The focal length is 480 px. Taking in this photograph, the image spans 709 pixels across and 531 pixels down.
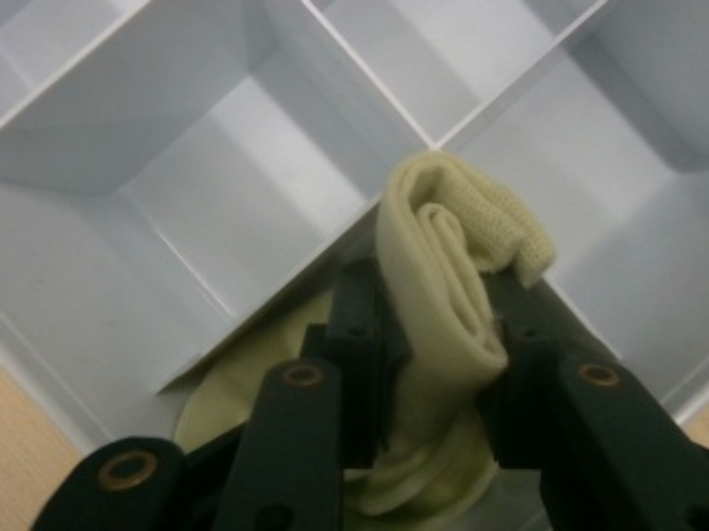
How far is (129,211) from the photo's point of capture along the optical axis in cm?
15.2

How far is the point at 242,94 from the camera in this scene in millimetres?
153

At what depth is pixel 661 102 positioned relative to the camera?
14.3cm

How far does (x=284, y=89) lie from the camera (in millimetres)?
152

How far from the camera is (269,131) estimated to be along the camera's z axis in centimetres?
15.3

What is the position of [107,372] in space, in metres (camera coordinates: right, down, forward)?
(-0.046, 0.020, 0.092)

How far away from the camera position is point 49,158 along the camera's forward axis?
12.0 centimetres

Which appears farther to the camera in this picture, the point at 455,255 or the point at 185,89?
the point at 185,89

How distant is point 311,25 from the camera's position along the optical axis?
103 mm

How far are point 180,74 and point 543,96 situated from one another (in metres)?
0.108

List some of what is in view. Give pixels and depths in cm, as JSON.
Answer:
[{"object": "rolled pale yellow cloth", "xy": [450, 255], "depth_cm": 8.7}]

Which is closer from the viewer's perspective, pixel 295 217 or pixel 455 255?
pixel 455 255

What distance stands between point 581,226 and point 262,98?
10.9 centimetres

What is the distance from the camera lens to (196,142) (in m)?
0.154

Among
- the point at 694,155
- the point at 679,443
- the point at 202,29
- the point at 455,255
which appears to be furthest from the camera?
the point at 694,155

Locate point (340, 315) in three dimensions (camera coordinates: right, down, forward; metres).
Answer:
(-0.002, 0.009, 0.083)

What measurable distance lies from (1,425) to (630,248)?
0.678ft

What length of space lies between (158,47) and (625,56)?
0.132 meters
